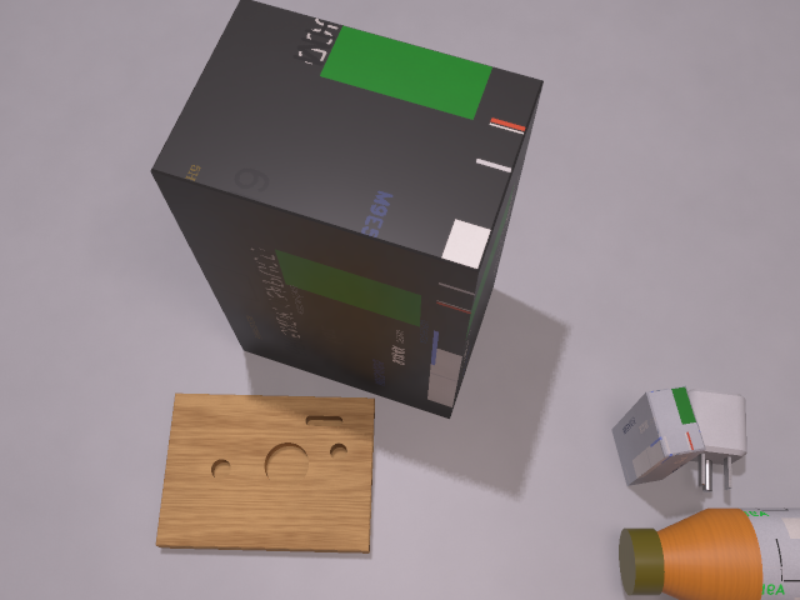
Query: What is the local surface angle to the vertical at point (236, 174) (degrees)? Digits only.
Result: 90
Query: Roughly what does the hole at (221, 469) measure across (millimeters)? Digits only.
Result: 10
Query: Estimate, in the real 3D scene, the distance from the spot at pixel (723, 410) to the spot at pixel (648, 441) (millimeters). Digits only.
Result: 57
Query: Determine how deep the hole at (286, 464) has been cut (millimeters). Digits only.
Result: 8
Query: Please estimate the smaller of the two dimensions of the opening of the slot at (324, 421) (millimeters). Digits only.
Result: 5
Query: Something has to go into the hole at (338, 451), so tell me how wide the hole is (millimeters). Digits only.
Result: 9
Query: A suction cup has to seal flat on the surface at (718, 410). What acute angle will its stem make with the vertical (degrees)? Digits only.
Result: 0
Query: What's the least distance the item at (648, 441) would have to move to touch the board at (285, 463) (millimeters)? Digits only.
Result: 123
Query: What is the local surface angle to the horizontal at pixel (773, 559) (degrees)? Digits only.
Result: 3
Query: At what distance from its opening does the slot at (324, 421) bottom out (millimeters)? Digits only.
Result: 9
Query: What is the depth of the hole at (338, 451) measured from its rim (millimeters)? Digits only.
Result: 10
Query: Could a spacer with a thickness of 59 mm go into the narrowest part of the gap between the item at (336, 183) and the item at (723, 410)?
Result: yes
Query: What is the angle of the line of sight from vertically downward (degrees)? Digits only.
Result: 22
